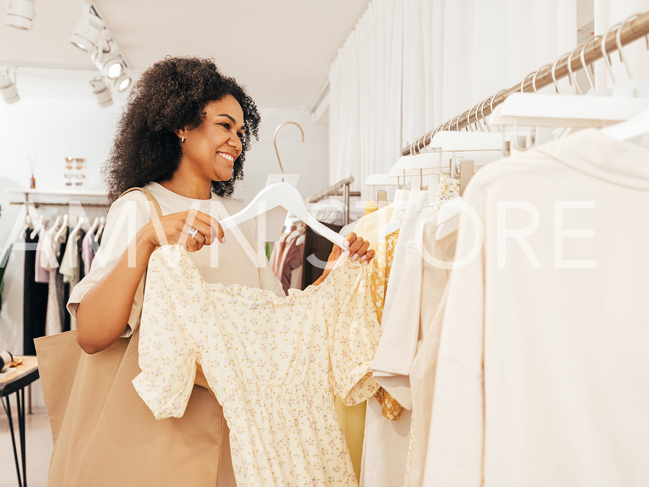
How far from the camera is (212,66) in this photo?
54.5 inches

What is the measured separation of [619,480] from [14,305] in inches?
200

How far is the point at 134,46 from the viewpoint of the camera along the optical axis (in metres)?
3.41

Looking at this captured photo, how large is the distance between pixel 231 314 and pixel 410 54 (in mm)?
1851

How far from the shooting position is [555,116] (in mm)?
700

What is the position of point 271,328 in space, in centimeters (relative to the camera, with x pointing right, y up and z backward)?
(-11, -18, -105)

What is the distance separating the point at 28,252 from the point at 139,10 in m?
2.18

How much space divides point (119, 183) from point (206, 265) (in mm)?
388

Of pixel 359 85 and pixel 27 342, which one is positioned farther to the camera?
pixel 27 342

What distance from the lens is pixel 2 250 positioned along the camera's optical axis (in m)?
4.51

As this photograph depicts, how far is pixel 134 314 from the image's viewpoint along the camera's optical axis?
39.4 inches

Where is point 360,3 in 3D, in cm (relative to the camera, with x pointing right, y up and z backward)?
(20, 136, -287)

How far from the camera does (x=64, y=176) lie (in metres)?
4.68

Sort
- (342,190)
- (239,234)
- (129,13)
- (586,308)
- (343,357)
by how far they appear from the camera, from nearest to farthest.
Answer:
1. (586,308)
2. (343,357)
3. (239,234)
4. (129,13)
5. (342,190)

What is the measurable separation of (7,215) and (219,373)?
4.59 meters

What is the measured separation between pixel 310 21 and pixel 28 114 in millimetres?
3108

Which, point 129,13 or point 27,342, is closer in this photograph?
point 129,13

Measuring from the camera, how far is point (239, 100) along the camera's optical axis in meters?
1.49

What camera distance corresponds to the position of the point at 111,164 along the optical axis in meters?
1.44

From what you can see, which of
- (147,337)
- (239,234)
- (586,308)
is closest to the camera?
(586,308)

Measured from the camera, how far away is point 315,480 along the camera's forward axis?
100cm

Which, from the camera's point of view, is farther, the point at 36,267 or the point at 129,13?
the point at 36,267

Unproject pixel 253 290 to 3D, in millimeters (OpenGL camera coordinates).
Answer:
(-148, -96, -1043)
